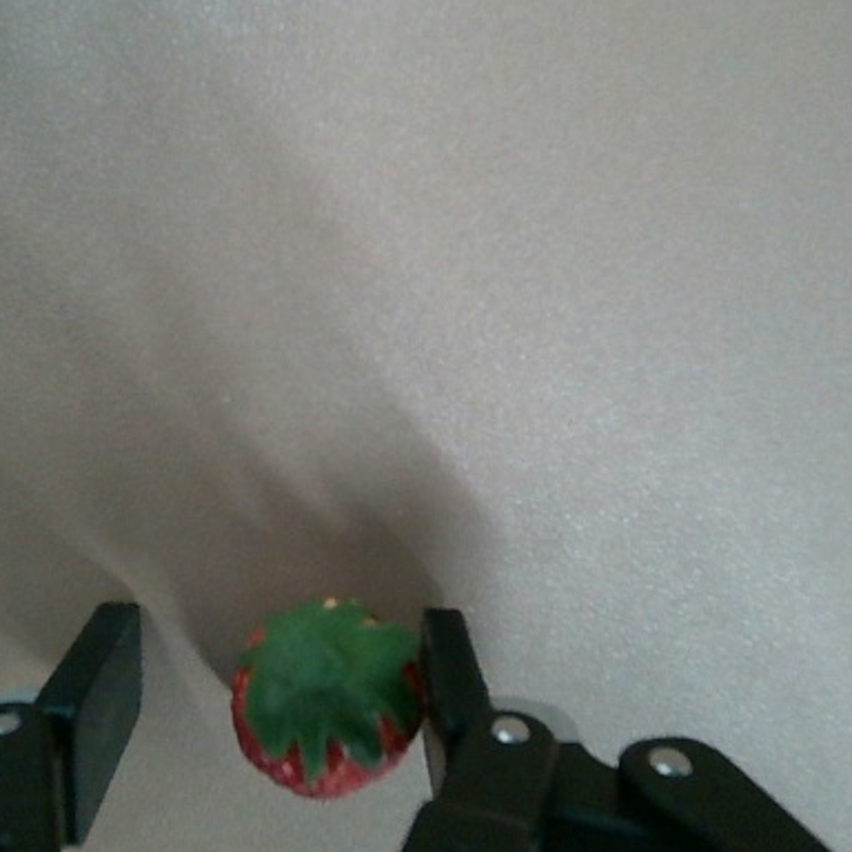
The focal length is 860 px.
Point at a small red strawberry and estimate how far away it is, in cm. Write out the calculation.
Pixel: (327, 711)
Edges: (327, 600), (327, 797)
Apparent span = 797 − 600 = 197 px
Physical span ≈ 3.0 cm
Distance = focal length × physical span ÷ apparent span = 860 × 3.0 ÷ 197 = 13.1 cm
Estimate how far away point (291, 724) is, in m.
0.132
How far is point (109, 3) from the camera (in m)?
0.139
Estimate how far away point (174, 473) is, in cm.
14.9
